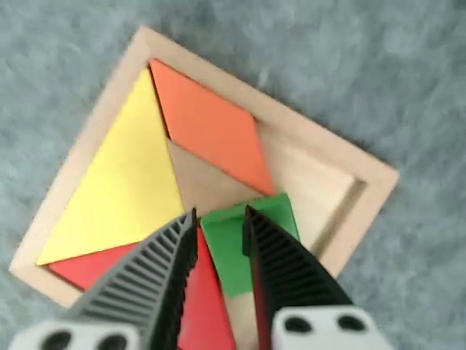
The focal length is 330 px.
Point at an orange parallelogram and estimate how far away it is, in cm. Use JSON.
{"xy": [212, 131], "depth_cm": 13.5}
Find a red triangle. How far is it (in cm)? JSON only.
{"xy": [91, 266], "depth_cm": 14.5}
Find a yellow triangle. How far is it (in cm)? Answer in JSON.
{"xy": [124, 183], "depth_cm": 14.1}
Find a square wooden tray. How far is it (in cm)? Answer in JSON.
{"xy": [306, 127], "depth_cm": 13.5}
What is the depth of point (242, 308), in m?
0.145
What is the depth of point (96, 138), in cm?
14.1
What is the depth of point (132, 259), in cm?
9.7
